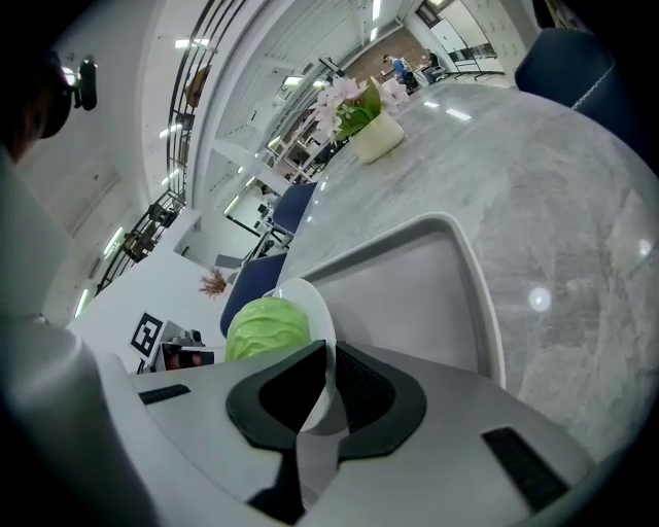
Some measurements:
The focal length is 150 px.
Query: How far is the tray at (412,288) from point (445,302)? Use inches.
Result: 1.2 in
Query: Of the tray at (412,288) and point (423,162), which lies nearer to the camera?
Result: The tray at (412,288)
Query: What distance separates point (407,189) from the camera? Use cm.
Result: 20.1 cm
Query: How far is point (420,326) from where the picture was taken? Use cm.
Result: 10.9 cm
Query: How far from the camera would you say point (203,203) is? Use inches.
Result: 140.3 in
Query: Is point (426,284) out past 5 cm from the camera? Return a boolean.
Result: True
